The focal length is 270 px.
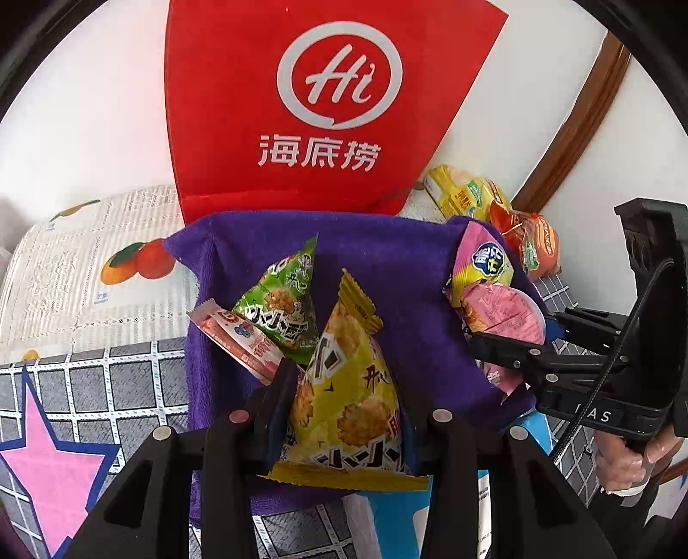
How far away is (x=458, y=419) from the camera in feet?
0.233

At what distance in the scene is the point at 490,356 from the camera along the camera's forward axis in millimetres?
143

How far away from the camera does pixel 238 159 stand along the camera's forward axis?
16.4 centimetres

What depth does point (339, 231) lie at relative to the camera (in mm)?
231

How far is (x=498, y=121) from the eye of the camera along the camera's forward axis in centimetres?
31.5

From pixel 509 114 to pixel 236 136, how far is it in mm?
451

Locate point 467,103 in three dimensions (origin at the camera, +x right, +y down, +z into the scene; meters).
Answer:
(0.190, -0.291, 0.279)

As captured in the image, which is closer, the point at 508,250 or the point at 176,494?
the point at 176,494

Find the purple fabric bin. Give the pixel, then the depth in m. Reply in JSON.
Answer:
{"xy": [387, 250], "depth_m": 0.253}

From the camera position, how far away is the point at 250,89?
0.387 feet

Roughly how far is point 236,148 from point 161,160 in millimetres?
156

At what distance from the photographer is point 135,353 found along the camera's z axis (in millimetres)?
147

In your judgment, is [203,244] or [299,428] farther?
[203,244]

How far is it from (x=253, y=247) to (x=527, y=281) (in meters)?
0.306

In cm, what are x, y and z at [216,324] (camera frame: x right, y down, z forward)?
(-6.8, 1.4, 13.6)

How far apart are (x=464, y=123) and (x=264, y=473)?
465 mm

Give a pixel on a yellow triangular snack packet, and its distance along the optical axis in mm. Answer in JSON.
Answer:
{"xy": [348, 404], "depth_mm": 78}

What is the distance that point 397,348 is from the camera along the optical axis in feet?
0.685

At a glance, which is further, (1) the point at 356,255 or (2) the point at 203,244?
(1) the point at 356,255
